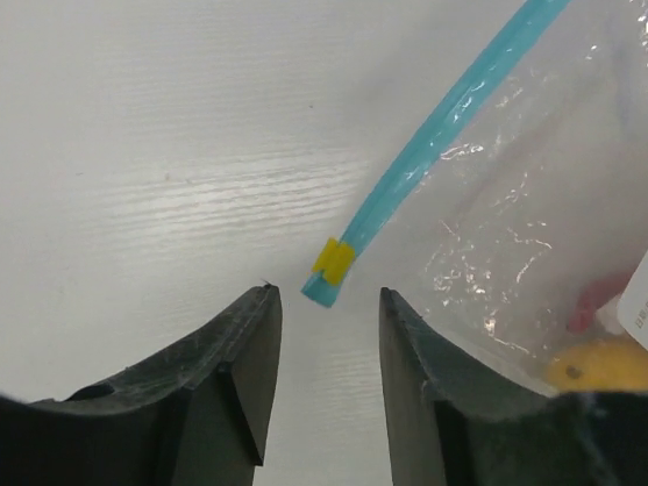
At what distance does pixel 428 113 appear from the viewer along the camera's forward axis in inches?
11.45

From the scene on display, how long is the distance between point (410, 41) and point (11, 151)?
0.766 ft

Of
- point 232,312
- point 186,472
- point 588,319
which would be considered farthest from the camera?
point 588,319

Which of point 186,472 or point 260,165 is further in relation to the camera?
point 260,165

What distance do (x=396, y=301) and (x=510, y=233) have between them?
18.1 centimetres

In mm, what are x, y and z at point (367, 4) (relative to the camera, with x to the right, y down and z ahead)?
(25, -139, 290)

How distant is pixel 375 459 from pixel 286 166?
0.581 ft

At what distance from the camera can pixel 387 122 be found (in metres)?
0.291

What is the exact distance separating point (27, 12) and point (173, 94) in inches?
3.63

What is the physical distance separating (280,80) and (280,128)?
0.027 m

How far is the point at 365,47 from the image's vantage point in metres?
0.290

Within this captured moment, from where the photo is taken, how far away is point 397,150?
0.291m

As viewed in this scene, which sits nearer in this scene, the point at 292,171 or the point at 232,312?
the point at 232,312

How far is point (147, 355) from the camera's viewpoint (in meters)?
0.287

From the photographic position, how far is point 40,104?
284 millimetres

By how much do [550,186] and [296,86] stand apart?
6.27 inches

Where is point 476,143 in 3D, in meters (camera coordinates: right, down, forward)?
(0.089, -0.058, 0.290)

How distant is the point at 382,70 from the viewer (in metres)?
0.291

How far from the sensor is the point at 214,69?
11.31 inches

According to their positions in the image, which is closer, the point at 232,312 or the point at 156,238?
the point at 232,312

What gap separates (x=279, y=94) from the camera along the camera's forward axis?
28.9 cm

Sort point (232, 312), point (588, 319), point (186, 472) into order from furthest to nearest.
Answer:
point (588, 319)
point (232, 312)
point (186, 472)

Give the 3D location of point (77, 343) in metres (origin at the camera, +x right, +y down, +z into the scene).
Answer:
(-0.138, 0.056, 0.286)
